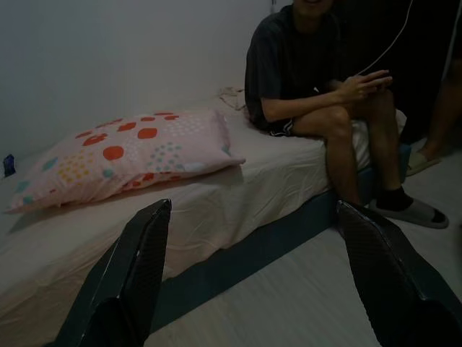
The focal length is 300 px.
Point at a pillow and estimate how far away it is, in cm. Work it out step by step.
Position in the image: (138, 152)
Edges: (20, 182), (227, 129)
Apparent size = √((227 − 20)² + (182 − 129)²) = 214 px
Real size ≈ 61.7 cm
Depth = focal length × real size ÷ apparent size = 300 × 61.7 ÷ 214 = 86.5 cm
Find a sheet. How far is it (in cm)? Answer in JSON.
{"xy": [32, 274], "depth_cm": 68.4}
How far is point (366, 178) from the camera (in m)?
1.132
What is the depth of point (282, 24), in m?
0.990
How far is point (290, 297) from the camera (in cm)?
94.1
